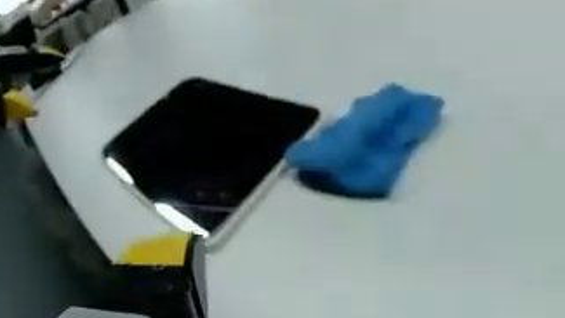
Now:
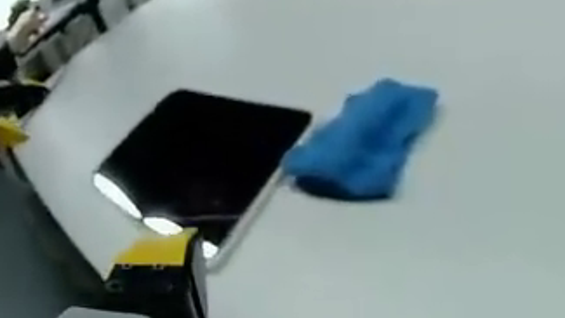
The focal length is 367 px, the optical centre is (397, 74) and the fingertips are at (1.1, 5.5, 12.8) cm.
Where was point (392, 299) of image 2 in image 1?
[378, 296]
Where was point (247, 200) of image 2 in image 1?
[250, 188]
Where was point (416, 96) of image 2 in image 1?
[421, 103]
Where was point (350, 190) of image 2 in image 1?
[350, 187]
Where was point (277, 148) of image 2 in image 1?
[282, 141]
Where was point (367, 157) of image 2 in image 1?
[369, 157]
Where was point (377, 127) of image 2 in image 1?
[380, 130]
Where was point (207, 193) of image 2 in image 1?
[212, 181]
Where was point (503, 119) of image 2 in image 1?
[505, 131]
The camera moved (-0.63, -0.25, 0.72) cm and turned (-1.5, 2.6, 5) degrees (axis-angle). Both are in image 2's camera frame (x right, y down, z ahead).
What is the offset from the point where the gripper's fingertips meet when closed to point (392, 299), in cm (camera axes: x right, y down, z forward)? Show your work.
In image 1: (378, 296)
Lens distortion: noticeable, but triangulation still works here
Without the rotation = (378, 296) rotated by (1.5, -2.6, -5) degrees = (380, 285)
Disparity in y = 285 - 299 = -14 px
Pixels from centre = 285 - 74 = 211 px
Depth = (focal length · move down - pixels from centre · move ahead) / disparity = (367 · (-0.25) - 211 · 0.72) / (-14) = (-91.75 - 151.92) / (-14) = -243.67 / (-14) = 17.4 cm
Right of the camera ≈ -0.3 cm
Down from the camera ≈ 12.4 cm
From the fingertips = (right, down, depth) - fingertips = (-0.3, 12.4, 17.4) - (1.1, 5.5, 12.8) = (-1.4, 6.9, 4.6) cm
If I closed now, would that point be between the fingertips? no
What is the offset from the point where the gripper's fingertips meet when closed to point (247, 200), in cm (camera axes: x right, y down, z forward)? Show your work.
In image 1: (250, 188)
Lens distortion: too large to triangulate
Depth by eye ≈ 23.7 cm
Right of the camera ≈ -10.8 cm
Down from the camera ≈ 9.1 cm
From the fingertips = (right, down, depth) - fingertips = (-10.8, 9.1, 23.7) - (1.1, 5.5, 12.8) = (-11.9, 3.6, 10.9) cm
If I closed now, would that point be between the fingertips? no
